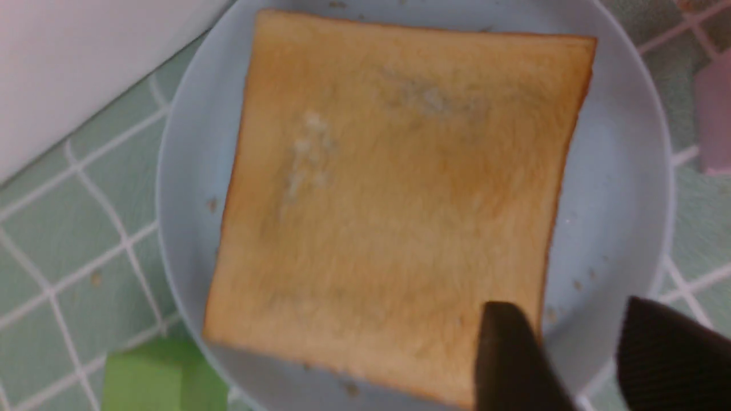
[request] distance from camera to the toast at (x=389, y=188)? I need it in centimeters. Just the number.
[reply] 16.8
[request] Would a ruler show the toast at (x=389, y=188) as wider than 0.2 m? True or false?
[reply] False
